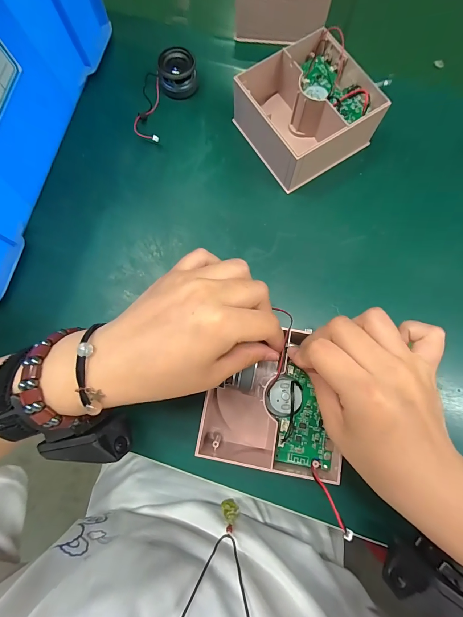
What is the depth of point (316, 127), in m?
0.256
